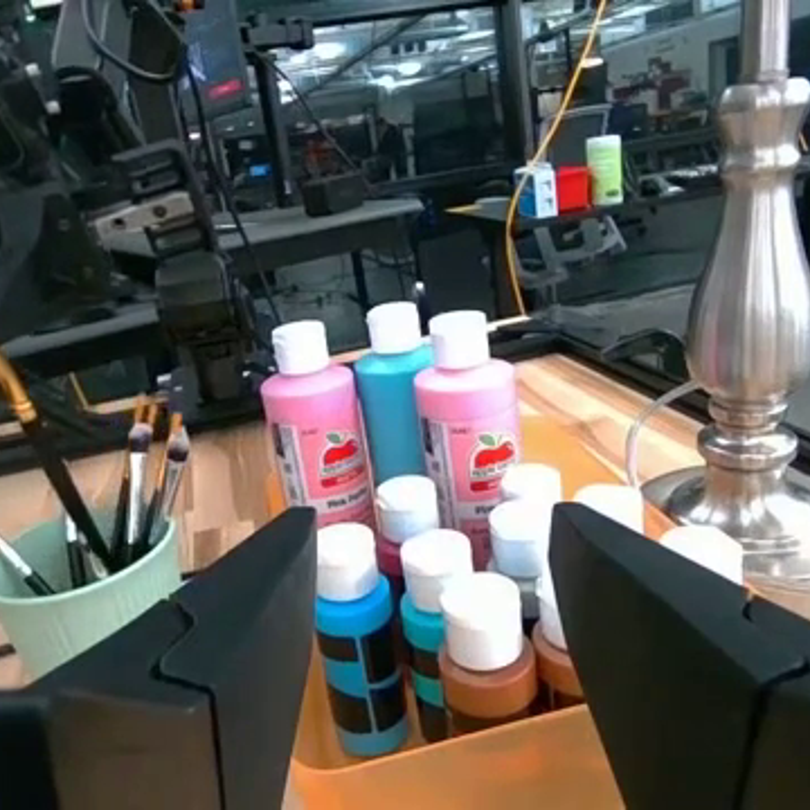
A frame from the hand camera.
If this picture were rotated 180 degrees, would the teal bottle seen at (399, 356) end up to the right or left of the cup seen at (55, 626)?
Left.

If the photo is flipped horizontally, on which side of the cup seen at (55, 626) would the teal bottle seen at (399, 356) appear: right or left?
Left.

